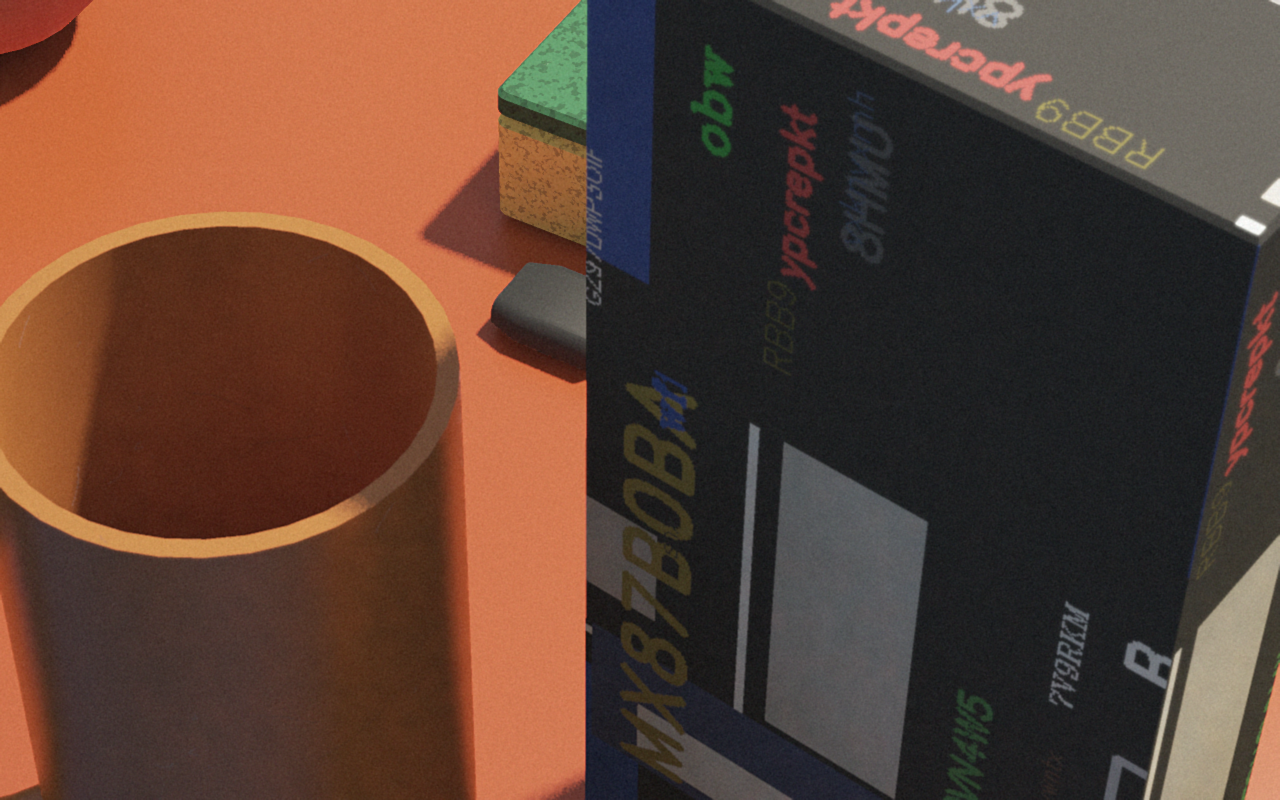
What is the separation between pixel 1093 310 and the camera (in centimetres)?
34.3

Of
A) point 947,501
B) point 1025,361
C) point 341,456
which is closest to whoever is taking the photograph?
point 1025,361

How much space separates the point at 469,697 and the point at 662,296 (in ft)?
0.267

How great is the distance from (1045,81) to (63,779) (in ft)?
0.583

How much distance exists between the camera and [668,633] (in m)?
0.438

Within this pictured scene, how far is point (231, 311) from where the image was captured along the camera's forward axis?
1.426ft

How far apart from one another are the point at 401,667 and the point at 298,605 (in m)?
0.027

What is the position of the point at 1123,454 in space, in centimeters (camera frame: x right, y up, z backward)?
(5.6, -0.6, -35.4)

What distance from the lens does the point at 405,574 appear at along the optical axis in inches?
15.76

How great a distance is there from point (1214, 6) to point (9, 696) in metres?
0.253

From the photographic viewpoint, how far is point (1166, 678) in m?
0.372

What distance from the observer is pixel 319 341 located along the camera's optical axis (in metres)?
0.436

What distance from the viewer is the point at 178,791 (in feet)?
1.356

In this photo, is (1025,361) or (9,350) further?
(9,350)

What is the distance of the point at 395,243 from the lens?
0.591 meters

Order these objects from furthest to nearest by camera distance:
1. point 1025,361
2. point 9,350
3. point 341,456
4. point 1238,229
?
point 341,456, point 9,350, point 1025,361, point 1238,229

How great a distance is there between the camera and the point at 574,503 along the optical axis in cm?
54.2

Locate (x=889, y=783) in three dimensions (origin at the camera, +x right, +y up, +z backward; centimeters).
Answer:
(3.5, -5.4, -42.3)

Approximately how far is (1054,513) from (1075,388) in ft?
0.070

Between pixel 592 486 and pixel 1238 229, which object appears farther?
pixel 592 486

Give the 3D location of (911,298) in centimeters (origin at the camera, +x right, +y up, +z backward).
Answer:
(3.2, 1.2, -36.2)

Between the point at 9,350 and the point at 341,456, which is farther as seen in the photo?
the point at 341,456

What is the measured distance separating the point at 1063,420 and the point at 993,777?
0.069m
